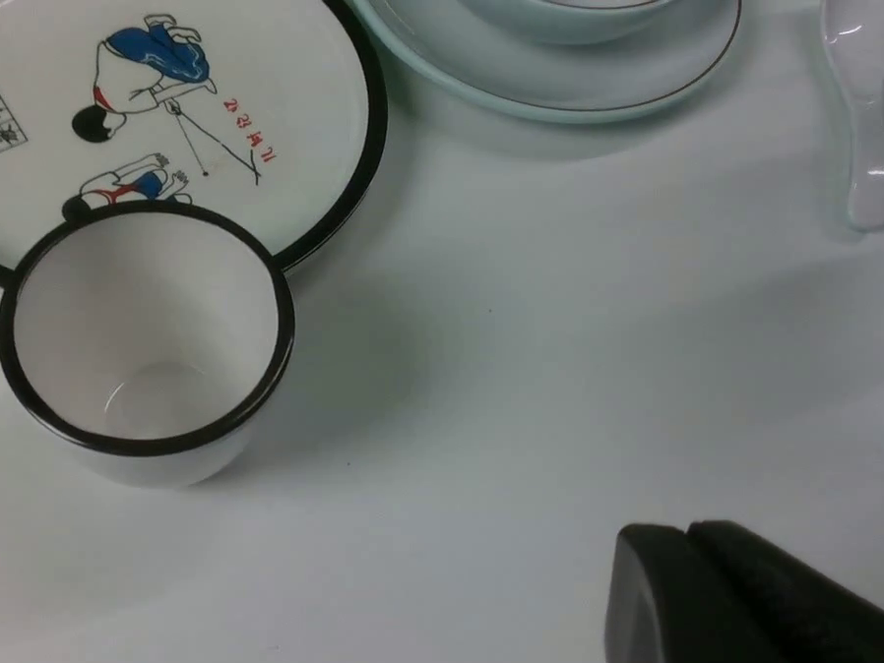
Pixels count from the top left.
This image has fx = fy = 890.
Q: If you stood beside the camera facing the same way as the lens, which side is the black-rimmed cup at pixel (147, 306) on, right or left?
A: left
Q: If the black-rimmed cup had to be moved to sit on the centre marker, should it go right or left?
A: right
